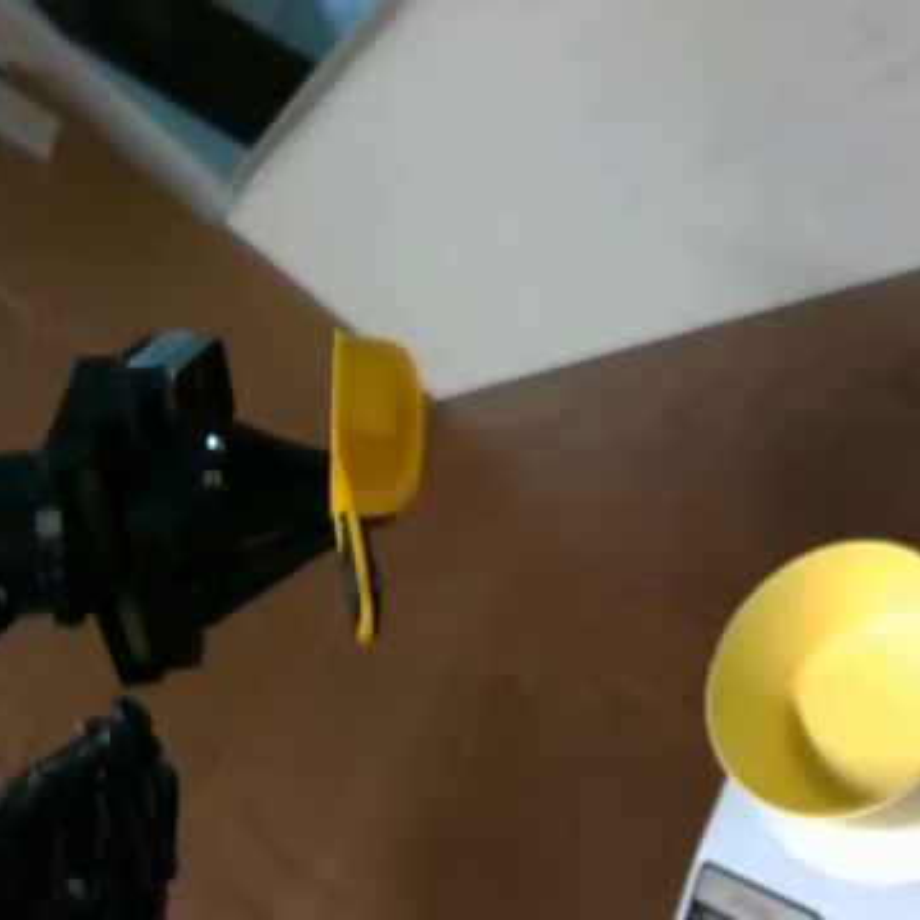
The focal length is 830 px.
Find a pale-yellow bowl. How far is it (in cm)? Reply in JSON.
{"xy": [847, 660], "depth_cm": 37.8}
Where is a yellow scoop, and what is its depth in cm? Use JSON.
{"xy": [374, 371], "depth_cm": 28.1}
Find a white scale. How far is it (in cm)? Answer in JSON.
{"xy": [783, 867], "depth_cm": 36.3}
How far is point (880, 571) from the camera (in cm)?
35.9
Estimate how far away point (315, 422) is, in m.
1.05
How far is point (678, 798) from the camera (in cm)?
45.4
